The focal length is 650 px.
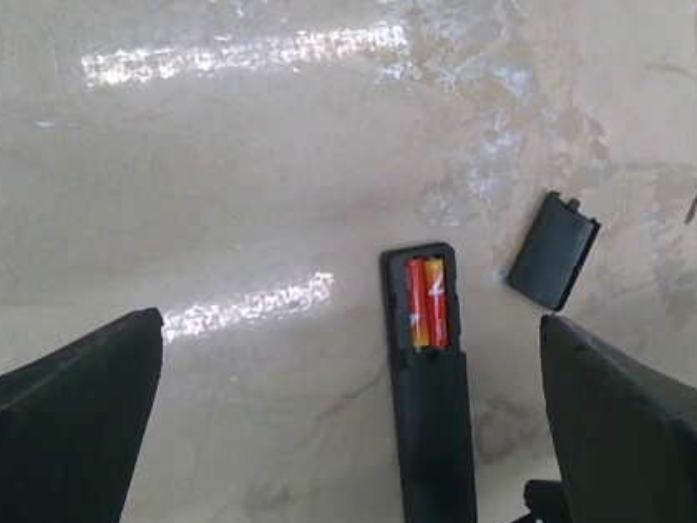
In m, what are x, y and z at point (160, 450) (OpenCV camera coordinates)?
(-0.079, 0.079, 0.282)

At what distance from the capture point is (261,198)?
0.928ft

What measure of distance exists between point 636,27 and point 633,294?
15.5 centimetres

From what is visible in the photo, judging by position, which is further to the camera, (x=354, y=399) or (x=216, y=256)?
(x=354, y=399)

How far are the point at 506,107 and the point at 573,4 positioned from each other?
0.233 feet

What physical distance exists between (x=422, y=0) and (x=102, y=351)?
9.47 inches

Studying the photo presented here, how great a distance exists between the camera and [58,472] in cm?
10.4

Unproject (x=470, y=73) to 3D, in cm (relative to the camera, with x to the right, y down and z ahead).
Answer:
(6.1, -9.3, 31.4)

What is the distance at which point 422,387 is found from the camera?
31.5 centimetres

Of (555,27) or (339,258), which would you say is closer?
(339,258)

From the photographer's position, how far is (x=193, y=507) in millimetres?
292

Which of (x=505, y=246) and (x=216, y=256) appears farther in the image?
(x=505, y=246)

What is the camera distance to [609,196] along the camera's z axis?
36.0cm

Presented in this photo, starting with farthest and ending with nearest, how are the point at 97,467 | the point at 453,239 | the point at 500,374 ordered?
1. the point at 500,374
2. the point at 453,239
3. the point at 97,467

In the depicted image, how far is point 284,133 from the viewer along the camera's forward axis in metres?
0.28

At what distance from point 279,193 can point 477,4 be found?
13.7cm

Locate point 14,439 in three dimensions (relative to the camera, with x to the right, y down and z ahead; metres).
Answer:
(-0.045, 0.024, 0.091)

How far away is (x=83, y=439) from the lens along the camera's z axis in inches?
4.40

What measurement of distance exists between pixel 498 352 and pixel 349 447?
9.3cm

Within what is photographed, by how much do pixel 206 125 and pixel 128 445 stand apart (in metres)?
0.17

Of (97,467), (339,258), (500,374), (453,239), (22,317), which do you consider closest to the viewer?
(97,467)

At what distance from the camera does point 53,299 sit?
257 mm

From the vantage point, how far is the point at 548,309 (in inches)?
13.70
